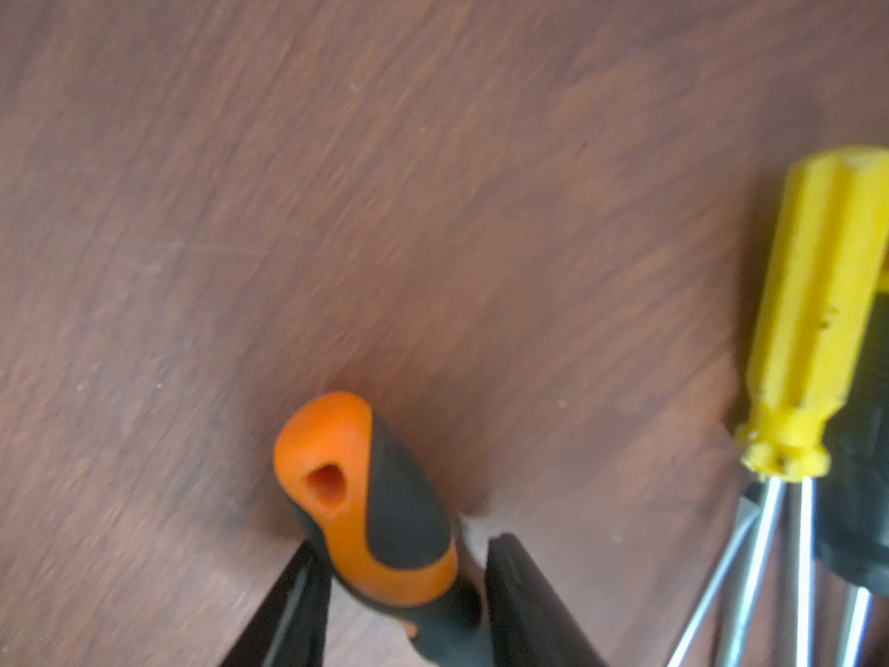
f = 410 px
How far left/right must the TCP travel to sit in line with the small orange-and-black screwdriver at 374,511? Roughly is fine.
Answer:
left: 7 millimetres
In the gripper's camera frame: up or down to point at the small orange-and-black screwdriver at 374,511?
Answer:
up
